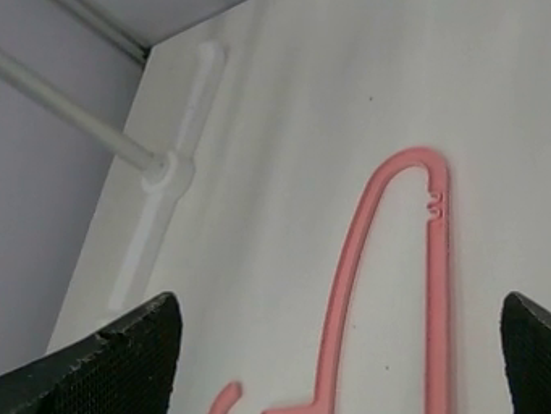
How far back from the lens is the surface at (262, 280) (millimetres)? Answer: 572 mm
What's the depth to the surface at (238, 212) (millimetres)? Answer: 643 mm
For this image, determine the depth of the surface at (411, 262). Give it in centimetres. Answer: 46.9 cm
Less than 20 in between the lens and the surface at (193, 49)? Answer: nope
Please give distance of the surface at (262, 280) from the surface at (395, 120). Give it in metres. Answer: 0.185 m
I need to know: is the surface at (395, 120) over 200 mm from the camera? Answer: yep
